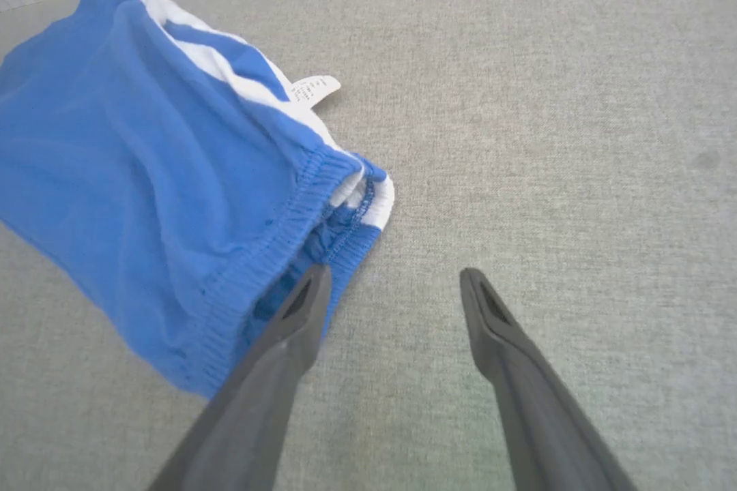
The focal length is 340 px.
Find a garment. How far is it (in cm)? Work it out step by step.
Pixel: (140, 151)
Edges: (77, 283), (280, 71)
Span in the image = √((280 − 77)² + (283 − 71)²) = 294 px
Actual span ≈ 13.9 cm
Distance = focal length × actual span / span in the image = 340 × 13.9 / 294 = 16.1 cm
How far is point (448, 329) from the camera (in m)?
0.138
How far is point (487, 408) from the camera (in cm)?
12.8
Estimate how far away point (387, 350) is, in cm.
14.0
